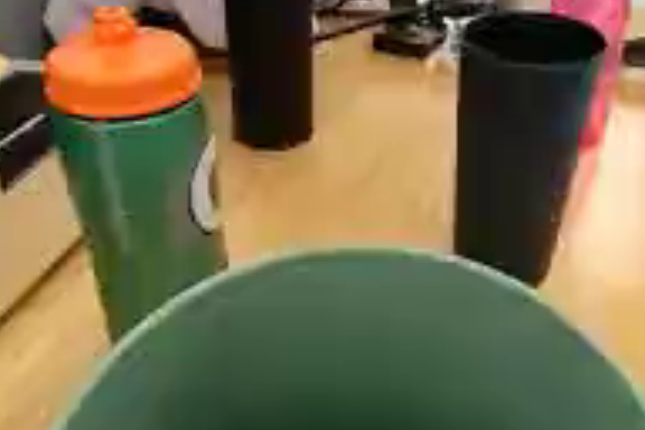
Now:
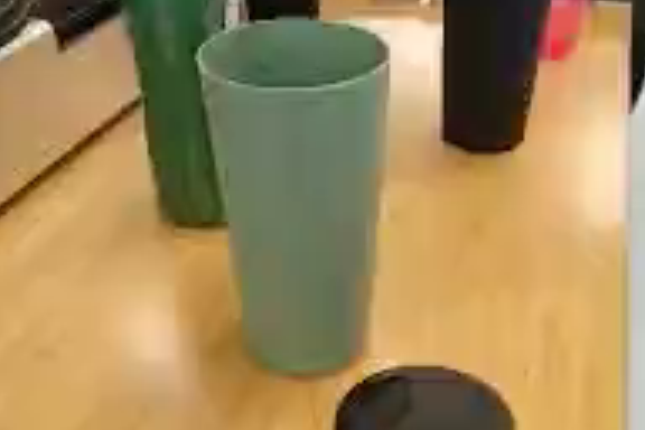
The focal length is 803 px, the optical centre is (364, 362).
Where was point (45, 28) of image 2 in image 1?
out of view
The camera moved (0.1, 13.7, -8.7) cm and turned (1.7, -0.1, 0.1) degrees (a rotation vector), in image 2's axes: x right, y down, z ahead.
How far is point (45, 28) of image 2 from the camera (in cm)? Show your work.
Match in image 1: out of view, so can't triangulate
Estimated depth ≈ 56.8 cm
